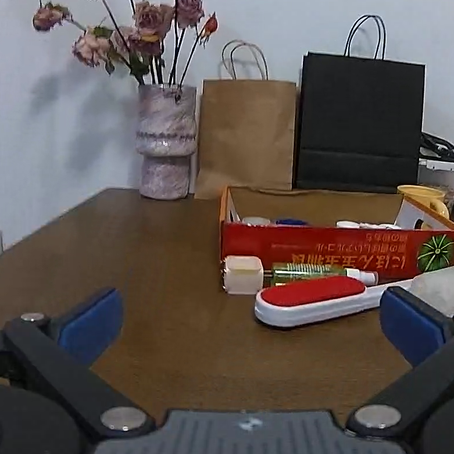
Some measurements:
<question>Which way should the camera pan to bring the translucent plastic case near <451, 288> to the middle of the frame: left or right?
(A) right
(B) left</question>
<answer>A</answer>
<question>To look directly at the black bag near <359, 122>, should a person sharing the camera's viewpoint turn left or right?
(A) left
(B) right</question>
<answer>B</answer>
